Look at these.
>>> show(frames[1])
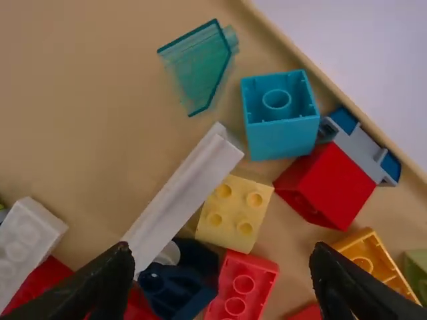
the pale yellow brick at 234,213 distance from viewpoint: 5.4 inches
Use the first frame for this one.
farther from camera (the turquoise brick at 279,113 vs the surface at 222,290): the surface at 222,290
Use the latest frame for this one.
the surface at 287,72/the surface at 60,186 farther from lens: the surface at 60,186
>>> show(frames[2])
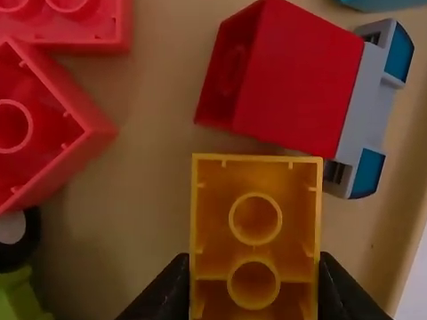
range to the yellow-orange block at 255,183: 3.5 inches
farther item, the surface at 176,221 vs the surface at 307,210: the surface at 176,221
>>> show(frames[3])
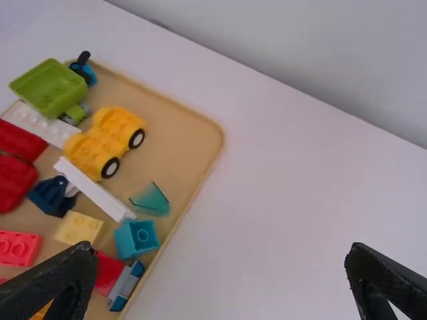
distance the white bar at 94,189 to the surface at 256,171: 7.6 inches
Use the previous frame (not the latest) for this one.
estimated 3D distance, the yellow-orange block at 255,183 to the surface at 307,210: 0.6 inches
